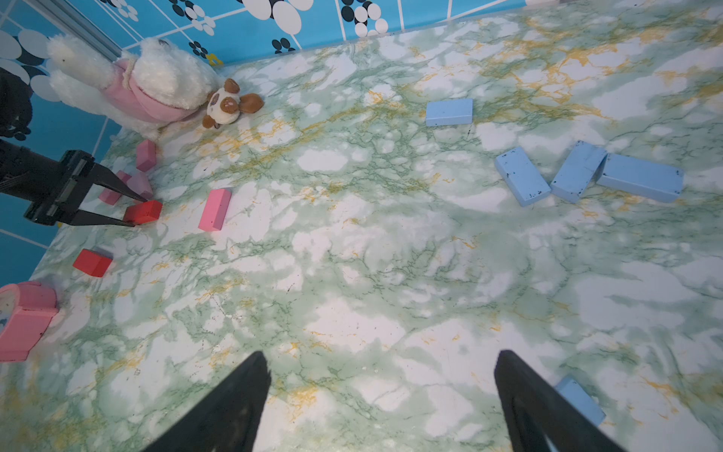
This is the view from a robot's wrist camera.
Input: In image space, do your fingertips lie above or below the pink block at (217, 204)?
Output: below
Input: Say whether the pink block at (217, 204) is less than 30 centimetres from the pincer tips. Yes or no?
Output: no
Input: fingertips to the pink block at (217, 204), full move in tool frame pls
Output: 24.2 centimetres left / 6.1 centimetres down / 28.5 centimetres forward
